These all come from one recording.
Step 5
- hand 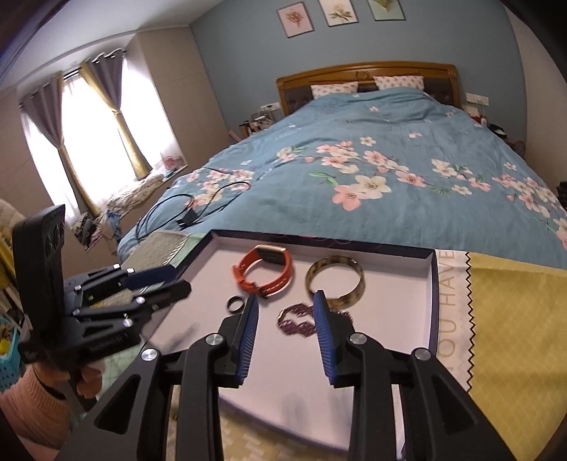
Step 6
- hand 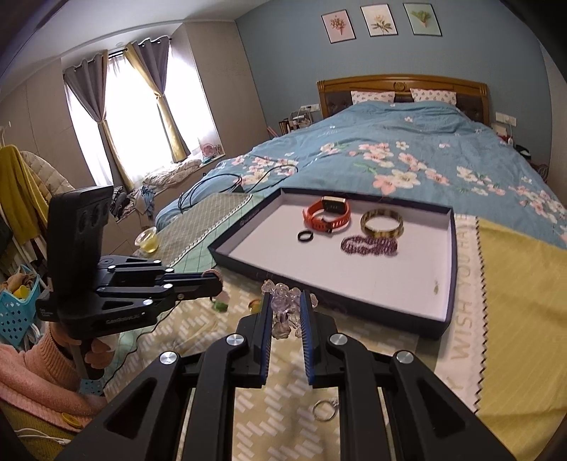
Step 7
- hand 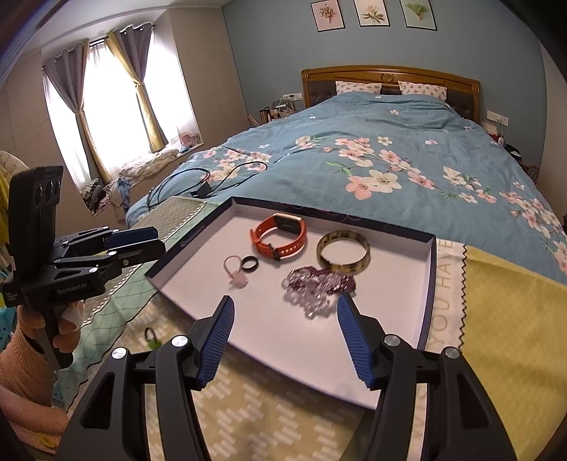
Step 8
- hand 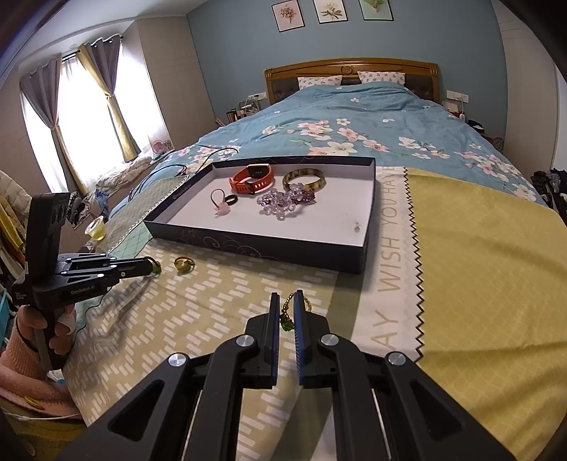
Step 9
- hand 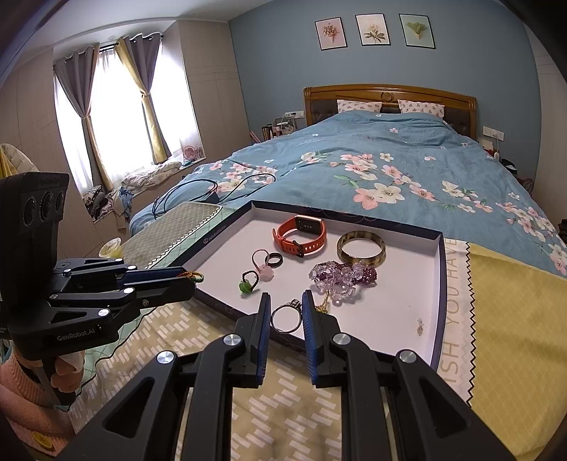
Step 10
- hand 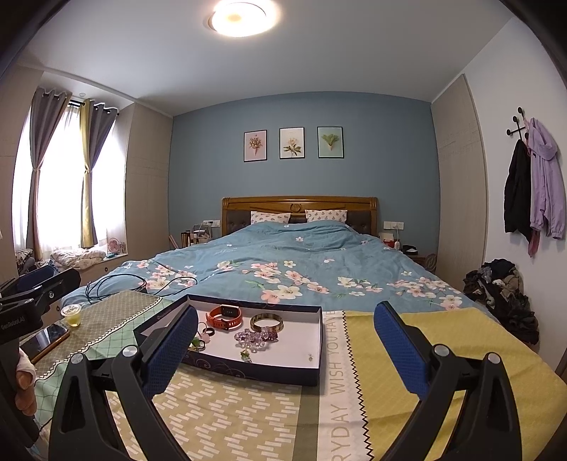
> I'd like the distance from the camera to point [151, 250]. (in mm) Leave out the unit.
2511
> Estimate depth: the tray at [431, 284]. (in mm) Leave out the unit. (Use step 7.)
166
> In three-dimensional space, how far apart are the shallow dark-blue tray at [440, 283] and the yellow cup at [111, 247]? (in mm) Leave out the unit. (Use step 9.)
512
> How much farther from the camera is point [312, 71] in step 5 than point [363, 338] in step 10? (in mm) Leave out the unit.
1280
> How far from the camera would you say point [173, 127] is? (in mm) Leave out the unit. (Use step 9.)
2108
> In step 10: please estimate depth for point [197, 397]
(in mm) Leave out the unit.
203
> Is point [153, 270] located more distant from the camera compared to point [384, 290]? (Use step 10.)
Yes
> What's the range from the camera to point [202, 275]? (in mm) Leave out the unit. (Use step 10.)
1034
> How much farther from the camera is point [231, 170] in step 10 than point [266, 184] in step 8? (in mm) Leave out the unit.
2252
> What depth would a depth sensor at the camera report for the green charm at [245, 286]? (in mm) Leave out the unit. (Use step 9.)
234
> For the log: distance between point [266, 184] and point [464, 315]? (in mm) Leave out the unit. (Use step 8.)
296
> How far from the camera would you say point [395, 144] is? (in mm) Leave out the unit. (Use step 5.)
689
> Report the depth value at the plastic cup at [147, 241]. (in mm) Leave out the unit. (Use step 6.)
379
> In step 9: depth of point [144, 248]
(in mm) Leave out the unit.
356
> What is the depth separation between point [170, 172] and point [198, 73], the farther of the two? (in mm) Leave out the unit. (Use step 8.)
1227
